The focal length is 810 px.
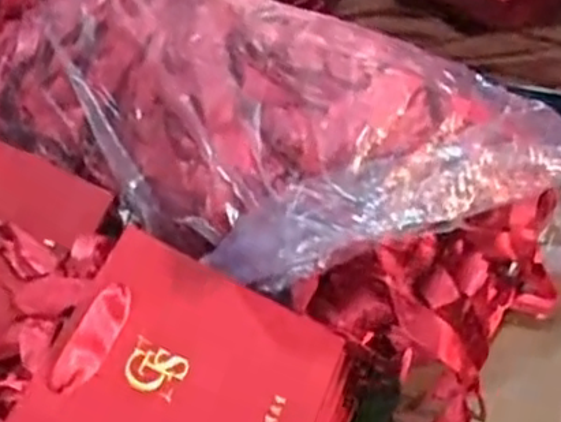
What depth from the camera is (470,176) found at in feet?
1.515

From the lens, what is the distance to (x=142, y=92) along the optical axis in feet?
1.812

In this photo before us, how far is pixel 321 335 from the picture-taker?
460 millimetres

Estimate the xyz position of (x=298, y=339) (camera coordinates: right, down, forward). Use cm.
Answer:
(1.0, 7.3, 45.6)

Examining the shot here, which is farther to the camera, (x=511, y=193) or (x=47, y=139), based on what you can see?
(x=47, y=139)

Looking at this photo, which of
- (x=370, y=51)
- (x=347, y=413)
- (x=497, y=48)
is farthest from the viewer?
(x=497, y=48)

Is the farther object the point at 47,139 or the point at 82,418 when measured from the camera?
the point at 47,139

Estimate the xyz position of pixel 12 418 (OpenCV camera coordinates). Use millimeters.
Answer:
(-126, 98, 380)

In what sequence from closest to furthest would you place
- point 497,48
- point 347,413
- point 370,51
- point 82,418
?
point 82,418 < point 347,413 < point 370,51 < point 497,48

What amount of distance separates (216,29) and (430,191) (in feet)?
0.661

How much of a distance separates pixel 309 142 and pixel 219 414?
164 millimetres

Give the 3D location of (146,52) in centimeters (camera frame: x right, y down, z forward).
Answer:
(-8.8, -10.4, 55.0)

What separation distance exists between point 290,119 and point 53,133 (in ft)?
0.546

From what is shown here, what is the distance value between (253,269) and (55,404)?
130 mm

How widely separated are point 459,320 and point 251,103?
0.189 m

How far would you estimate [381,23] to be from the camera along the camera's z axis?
0.830m

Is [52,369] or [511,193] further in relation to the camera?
[511,193]

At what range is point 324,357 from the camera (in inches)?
18.05

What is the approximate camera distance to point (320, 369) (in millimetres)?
457

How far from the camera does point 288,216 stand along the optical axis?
17.74 inches

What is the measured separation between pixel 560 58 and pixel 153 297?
475 mm

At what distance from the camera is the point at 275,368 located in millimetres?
444

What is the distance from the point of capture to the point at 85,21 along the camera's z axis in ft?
1.874
